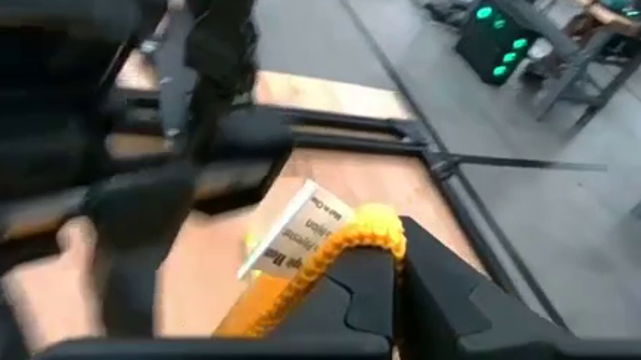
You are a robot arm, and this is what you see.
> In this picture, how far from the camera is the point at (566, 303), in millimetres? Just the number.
2078
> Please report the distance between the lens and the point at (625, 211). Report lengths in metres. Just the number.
2.906
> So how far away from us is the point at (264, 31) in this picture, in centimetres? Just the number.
285.0
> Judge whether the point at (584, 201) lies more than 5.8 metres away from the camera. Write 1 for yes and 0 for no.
0
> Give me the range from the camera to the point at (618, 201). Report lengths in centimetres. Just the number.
296.3
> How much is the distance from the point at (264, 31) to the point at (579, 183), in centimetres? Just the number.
218.0
